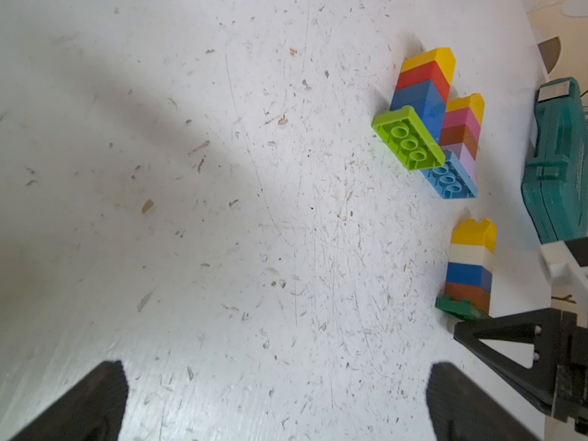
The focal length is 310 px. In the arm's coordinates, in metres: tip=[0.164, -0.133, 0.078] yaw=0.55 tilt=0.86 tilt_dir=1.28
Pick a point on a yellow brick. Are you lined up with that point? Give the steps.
Yellow brick: pixel (473, 233)
Spot straight below the gripper: (180, 323)
Gap right in the image ≈ 0.302 m
Gap up in the image ≈ 0.032 m
Image right, in the arm's axes = (cos(yaw), sin(yaw)) = (cos(0.55), sin(0.55)) = (0.853, 0.523)
Image up, in the arm's axes = (-sin(yaw), cos(yaw)) = (-0.523, 0.853)
Move = gap right * image right + gap up * image up = 0.302 * (0.853, 0.523) + 0.032 * (-0.523, 0.853) = (0.241, 0.185) m
New position = tip + move = (0.164, -0.133) + (0.241, 0.185) = (0.405, 0.052) m
Length of the move = sqrt(0.241^2 + 0.185^2) = 0.304 m
Lined up (within 0.02 m)? 0.304 >= 0.02, so no
